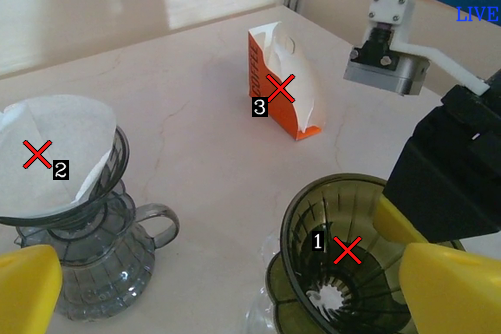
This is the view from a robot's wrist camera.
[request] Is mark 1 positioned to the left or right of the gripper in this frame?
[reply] right
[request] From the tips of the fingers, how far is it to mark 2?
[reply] approximately 221 mm
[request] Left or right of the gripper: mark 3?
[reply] right
